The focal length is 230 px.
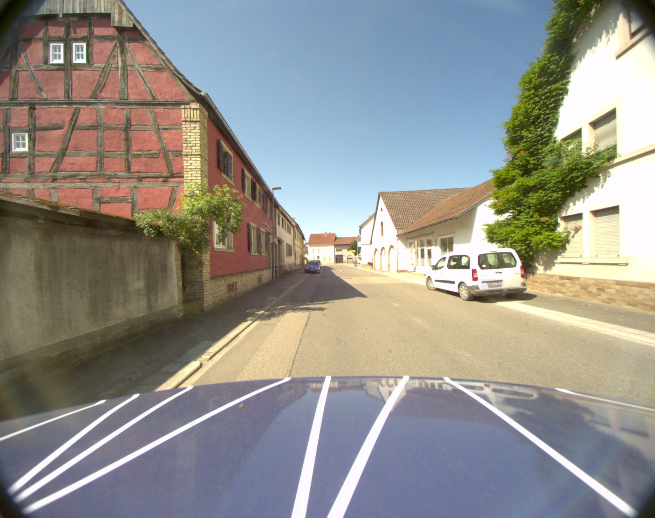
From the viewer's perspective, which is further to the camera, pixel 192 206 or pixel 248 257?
pixel 248 257

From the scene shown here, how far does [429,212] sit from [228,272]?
2159cm

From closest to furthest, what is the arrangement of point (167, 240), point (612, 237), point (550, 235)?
point (167, 240), point (612, 237), point (550, 235)

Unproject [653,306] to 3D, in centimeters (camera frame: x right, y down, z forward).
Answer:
(764, 105, 541)

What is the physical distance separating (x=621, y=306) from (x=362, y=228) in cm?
4346

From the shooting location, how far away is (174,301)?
568cm

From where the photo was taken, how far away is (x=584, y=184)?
22.9 feet

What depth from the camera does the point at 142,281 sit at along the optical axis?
184 inches

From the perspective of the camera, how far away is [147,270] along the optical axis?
15.8 feet

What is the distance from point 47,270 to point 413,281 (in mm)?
15667

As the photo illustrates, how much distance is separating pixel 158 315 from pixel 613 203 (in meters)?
11.9

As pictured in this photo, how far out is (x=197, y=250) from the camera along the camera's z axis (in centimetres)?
648

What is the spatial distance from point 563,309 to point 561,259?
89.1 inches

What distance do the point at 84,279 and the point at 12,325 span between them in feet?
3.13

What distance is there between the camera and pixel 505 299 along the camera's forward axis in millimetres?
8168

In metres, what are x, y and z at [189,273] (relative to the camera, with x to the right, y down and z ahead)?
(-3.83, 0.32, 6.31)

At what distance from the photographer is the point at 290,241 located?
2895 centimetres

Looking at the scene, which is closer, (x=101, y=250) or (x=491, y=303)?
(x=101, y=250)

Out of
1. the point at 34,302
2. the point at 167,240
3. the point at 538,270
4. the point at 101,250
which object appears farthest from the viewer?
the point at 538,270

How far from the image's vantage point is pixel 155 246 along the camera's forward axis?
503cm

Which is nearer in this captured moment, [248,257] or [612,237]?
[612,237]

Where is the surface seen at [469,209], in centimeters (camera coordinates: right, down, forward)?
(812, -302, 1324)

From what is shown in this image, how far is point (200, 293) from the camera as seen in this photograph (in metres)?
6.59
